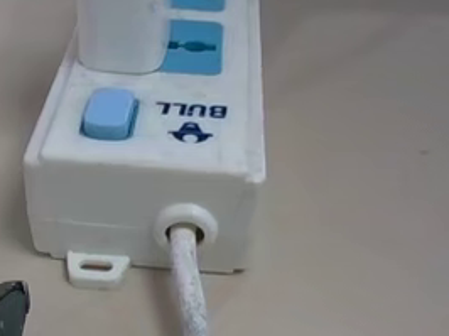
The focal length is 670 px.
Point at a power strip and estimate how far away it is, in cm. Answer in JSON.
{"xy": [134, 154], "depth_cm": 15.4}
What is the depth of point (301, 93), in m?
0.238
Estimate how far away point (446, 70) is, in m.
0.256
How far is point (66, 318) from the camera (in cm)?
16.2
